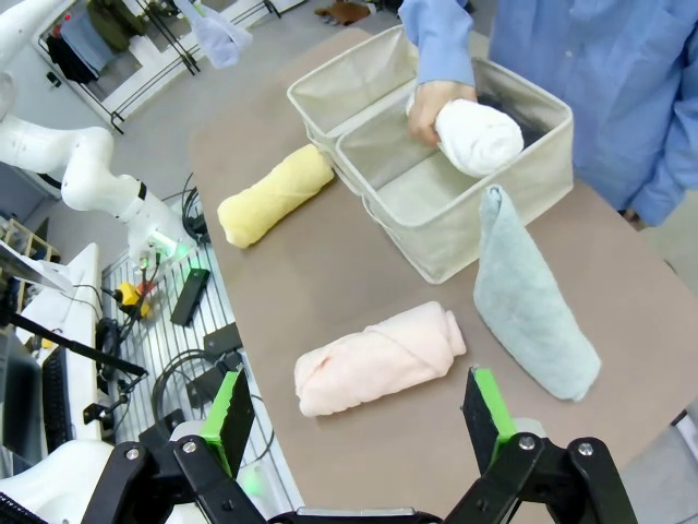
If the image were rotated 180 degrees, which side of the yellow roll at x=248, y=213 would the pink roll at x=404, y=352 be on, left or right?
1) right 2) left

2) left

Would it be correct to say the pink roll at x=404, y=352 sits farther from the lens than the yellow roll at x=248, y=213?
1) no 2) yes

1) no

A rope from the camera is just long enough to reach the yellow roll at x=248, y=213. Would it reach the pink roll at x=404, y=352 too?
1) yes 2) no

1) yes

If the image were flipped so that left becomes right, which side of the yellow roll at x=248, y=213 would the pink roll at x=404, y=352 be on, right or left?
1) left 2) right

1) left

